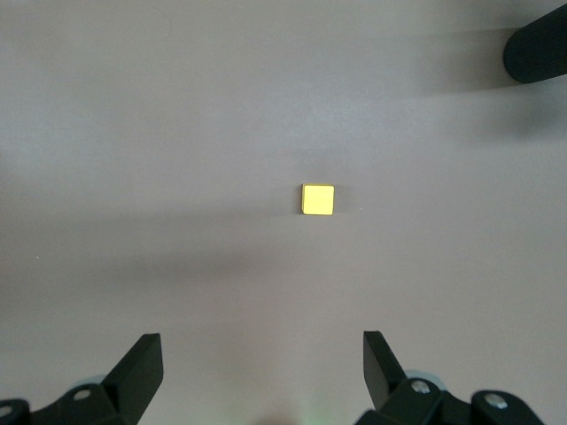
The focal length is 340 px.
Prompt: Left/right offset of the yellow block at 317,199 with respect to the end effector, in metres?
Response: Looks like 0.069 metres right.

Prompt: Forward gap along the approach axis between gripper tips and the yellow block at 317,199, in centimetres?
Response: Around 43.1 centimetres to go.

